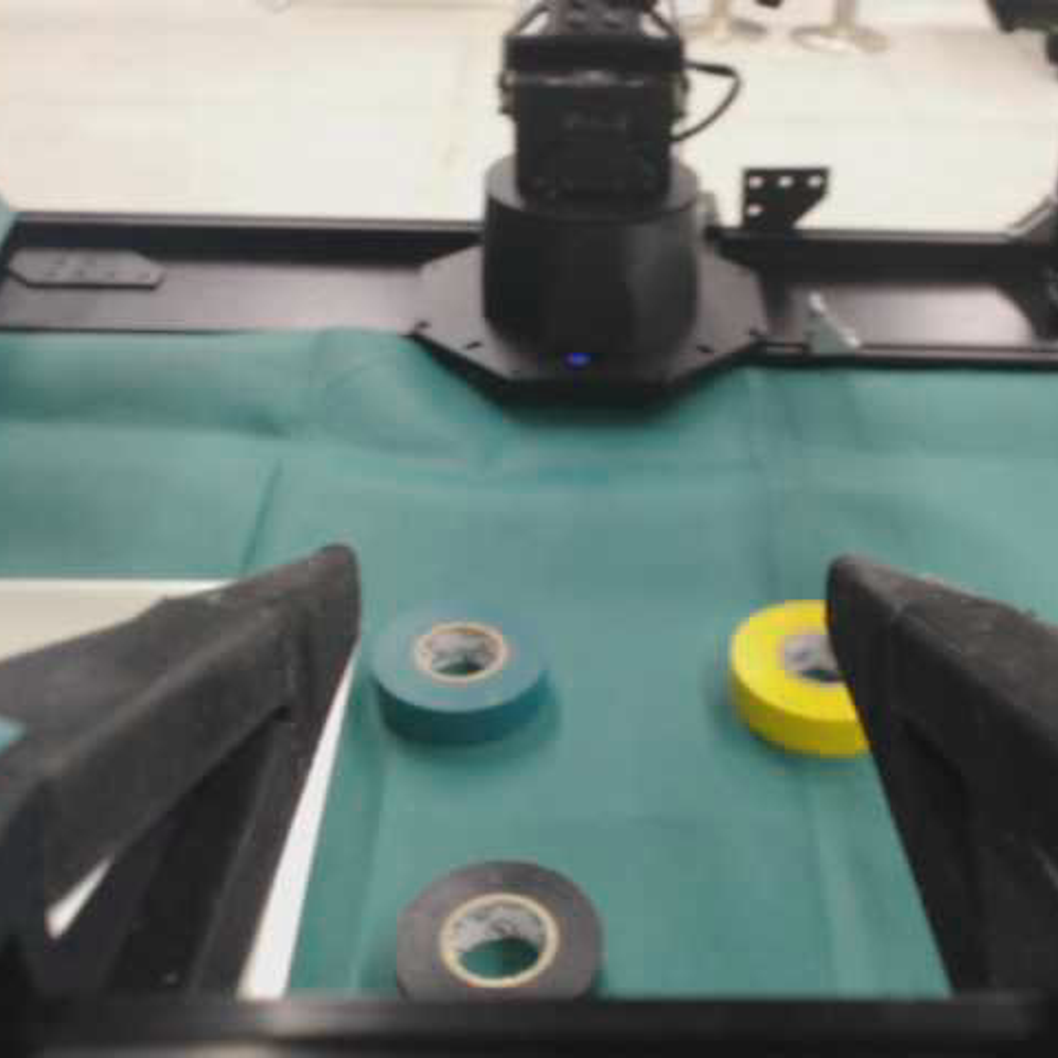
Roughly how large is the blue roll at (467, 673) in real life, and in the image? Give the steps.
Physical span ≈ 6.7 cm
Edge pixels: (375, 673), (543, 673)
Span in the image = 543 − 375 = 168 px
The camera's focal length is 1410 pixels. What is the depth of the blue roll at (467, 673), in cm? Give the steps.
Distance from the camera = focal length × physical span / span in the image = 1410 × 6.7 / 168 = 56.2 cm
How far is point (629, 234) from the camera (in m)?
0.744
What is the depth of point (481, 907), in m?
0.468
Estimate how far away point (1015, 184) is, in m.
3.362
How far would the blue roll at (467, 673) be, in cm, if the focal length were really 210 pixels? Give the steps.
Distance from the camera = focal length × physical span / span in the image = 210 × 6.7 / 168 = 8.4 cm
